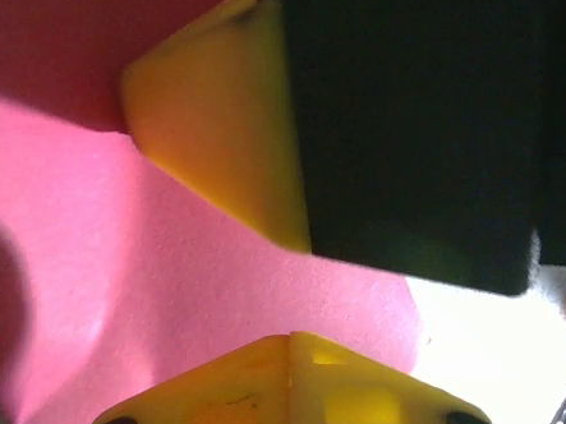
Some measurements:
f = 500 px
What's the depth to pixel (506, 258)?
Looks like 0.07 m.

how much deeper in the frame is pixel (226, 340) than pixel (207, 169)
My estimate is 0.04 m.

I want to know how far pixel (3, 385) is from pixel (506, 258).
The distance is about 0.08 m.

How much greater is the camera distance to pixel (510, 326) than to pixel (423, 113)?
0.17 m.

